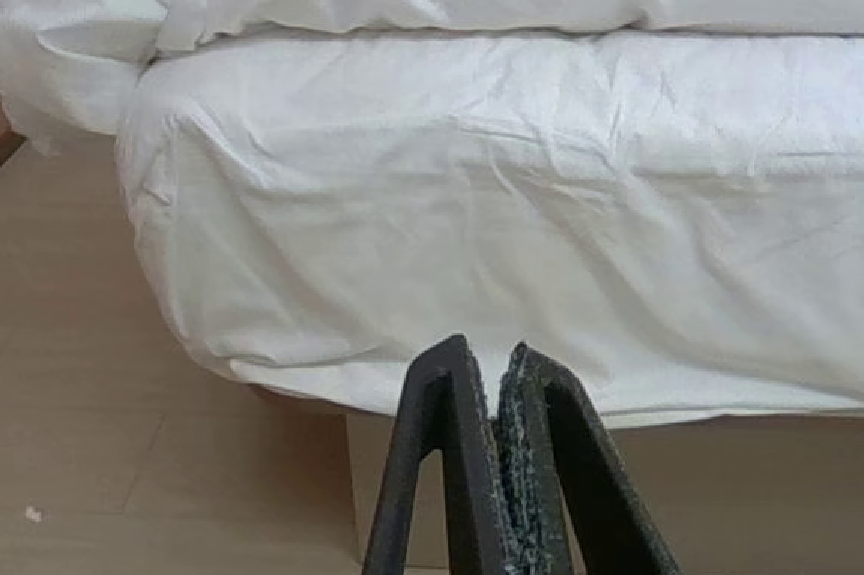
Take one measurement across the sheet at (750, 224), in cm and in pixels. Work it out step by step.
True size: about 29.9 cm
Edges: (749, 411), (752, 37)
Size in the image = sqrt((752 - 749)^2 + (411 - 37)^2) = 374 px
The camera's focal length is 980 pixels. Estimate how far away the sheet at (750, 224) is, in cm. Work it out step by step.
Depth = focal length * true size / size in the image = 980 * 29.9 / 374 = 78.3 cm
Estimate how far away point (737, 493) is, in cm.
100.0
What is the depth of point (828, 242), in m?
0.74
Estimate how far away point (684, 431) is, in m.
0.95
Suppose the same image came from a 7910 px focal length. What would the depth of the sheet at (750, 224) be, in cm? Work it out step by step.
Depth = focal length * true size / size in the image = 7910 * 29.9 / 374 = 632.4 cm
